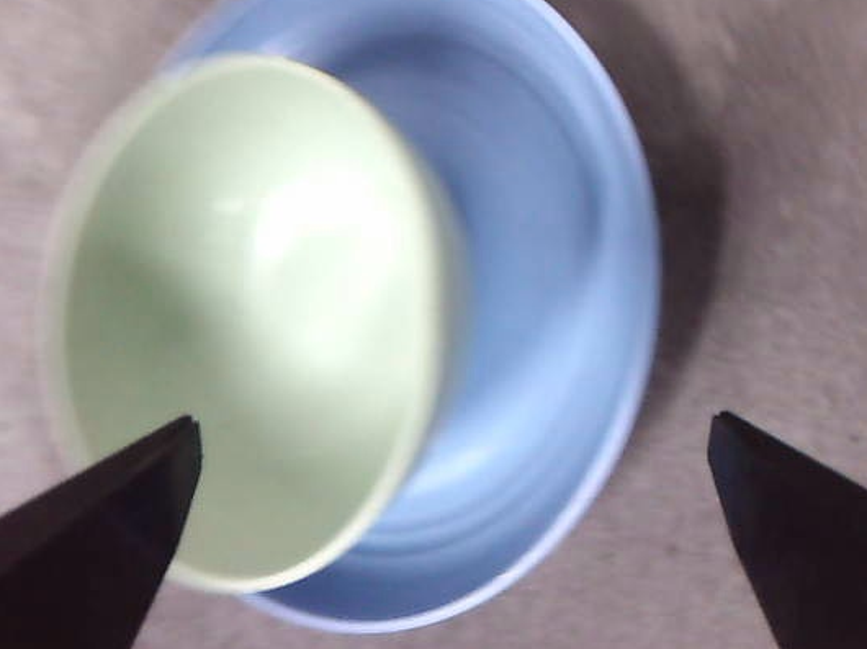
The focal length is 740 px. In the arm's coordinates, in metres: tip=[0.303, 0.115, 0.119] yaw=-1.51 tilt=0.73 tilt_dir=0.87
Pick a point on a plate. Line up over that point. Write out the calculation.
Plate: pixel (557, 280)
Going straight down, the gripper lands at: (612, 407)
Offset right in the picture ≈ -0.021 m
Offset up in the picture ≈ 0.033 m
Picture right, in the arm's axes = (cos(yaw), sin(yaw)) = (cos(-1.51), sin(-1.51)) = (0.061, -0.998)
Picture up, in the arm's axes = (-sin(yaw), cos(yaw)) = (0.998, 0.061)
Move = offset right × picture right + offset up × picture up = -0.021 × (0.061, -0.998) + 0.033 × (0.998, 0.061) = (0.032, 0.023) m
New position = tip + move = (0.303, 0.115) + (0.032, 0.023) = (0.335, 0.138) m
Distance to move = √(0.032² + 0.023²) = 0.039 m
Lined up before the move (within 0.02 m)? 0.039 ≥ 0.02, so no
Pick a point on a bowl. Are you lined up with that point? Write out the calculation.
Bowl: pixel (242, 311)
Going straight down, the gripper lands at: (612, 407)
Offset right in the picture ≈ -0.131 m
Offset up in the picture ≈ 0.025 m
Picture right, in the arm's axes = (cos(yaw), sin(yaw)) = (cos(-1.51), sin(-1.51)) = (0.061, -0.998)
Picture up, in the arm's axes = (-sin(yaw), cos(yaw)) = (0.998, 0.061)
Move = offset right × picture right + offset up × picture up = -0.131 × (0.061, -0.998) + 0.025 × (0.998, 0.061) = (0.017, 0.132) m
New position = tip + move = (0.303, 0.115) + (0.017, 0.132) = (0.320, 0.247) m
Distance to move = √(0.017² + 0.132²) = 0.133 m
Lined up (within 0.02 m)? 0.133 ≥ 0.02, so no
